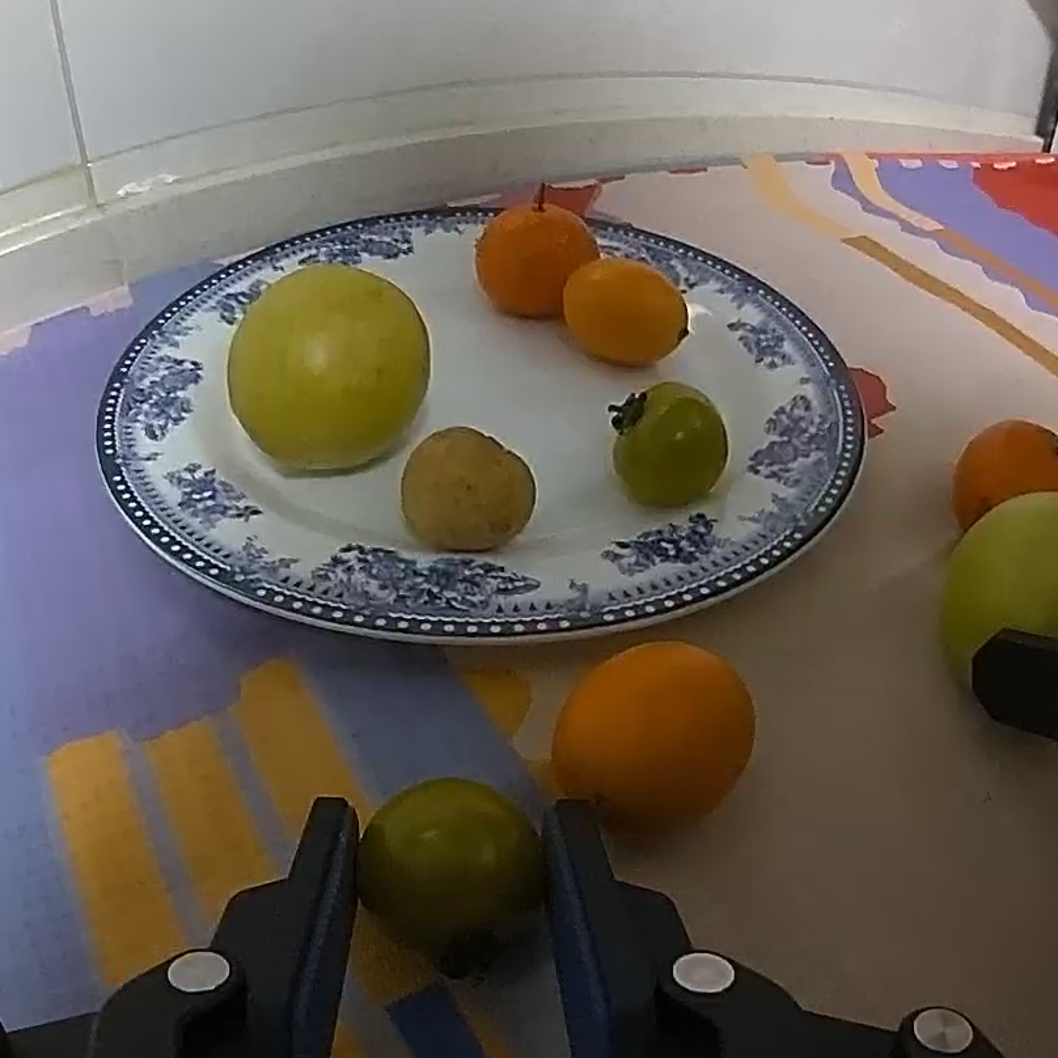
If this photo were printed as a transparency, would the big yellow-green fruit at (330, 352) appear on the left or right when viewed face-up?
left
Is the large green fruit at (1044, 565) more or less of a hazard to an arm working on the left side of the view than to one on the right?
less
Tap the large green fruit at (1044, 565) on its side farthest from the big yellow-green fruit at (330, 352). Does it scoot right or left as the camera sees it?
left
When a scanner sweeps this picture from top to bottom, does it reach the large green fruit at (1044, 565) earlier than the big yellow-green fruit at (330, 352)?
no
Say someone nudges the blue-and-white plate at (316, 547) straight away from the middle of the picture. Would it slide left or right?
left
